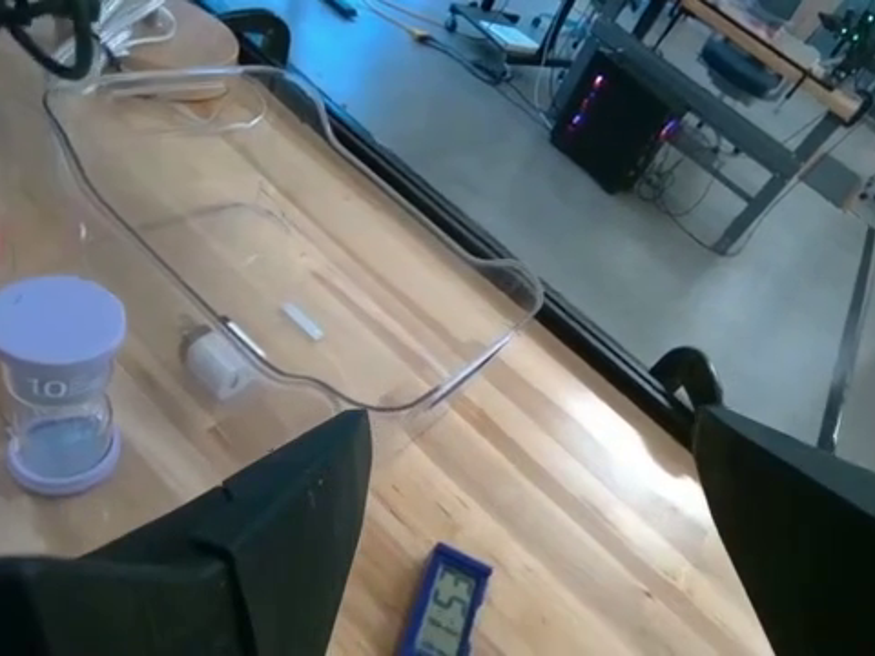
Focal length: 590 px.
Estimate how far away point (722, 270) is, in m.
3.068
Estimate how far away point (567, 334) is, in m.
0.518
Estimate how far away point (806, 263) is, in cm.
372.3
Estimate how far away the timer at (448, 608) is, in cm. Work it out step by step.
Physical size ≈ 3.2 cm
Edge pixels: (415, 597), (474, 617)
Apparent size = √((474 − 415)² + (617 − 597)²) = 62 px
Depth = focal length × physical size / apparent size = 590 × 3.2 / 62 = 30.5 cm
